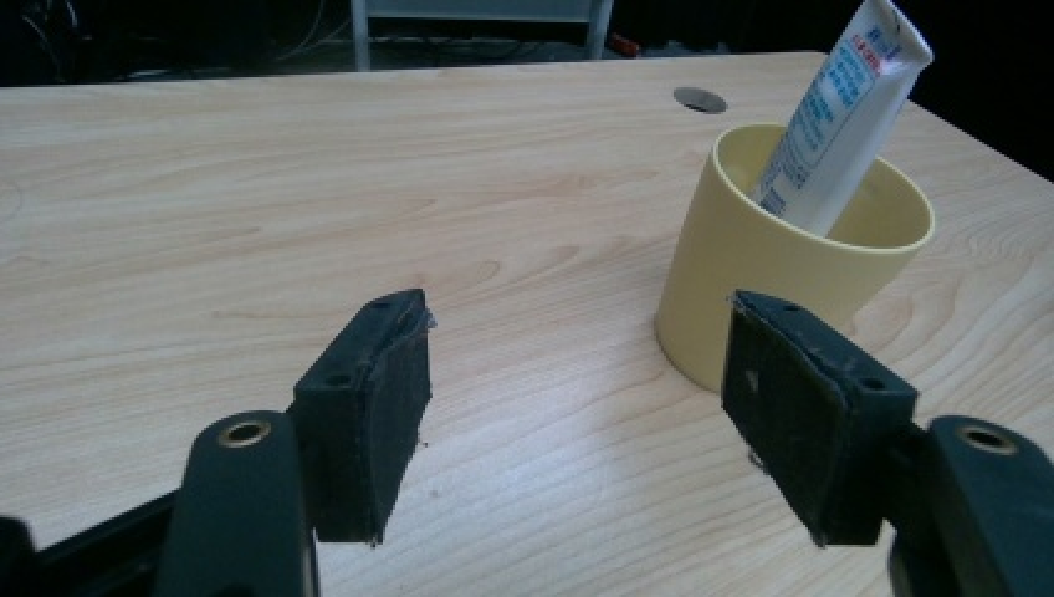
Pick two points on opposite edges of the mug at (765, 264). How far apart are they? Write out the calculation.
Actual size ≈ 7.6 cm
Edge pixels: (679, 236), (870, 299)
Size in the image = √((870 - 679)² + (299 - 236)²) = 201 px
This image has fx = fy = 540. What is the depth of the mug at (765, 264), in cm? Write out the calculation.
Depth = focal length × actual size / size in the image = 540 × 7.6 / 201 = 20.4 cm
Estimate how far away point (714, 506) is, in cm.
21.9
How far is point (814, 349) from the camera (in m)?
0.077
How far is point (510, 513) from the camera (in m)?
0.205
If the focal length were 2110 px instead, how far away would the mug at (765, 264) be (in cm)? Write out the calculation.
Depth = focal length × actual size / size in the image = 2110 × 7.6 / 201 = 79.8 cm
